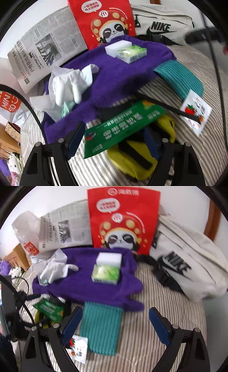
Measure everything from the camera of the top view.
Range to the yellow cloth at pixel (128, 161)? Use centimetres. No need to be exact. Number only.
8
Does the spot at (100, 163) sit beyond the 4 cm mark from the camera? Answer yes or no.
yes
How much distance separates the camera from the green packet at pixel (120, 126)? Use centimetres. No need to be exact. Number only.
11
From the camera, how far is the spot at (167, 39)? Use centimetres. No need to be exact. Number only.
25
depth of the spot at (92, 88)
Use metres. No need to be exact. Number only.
0.20
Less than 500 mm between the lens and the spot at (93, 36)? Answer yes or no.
yes
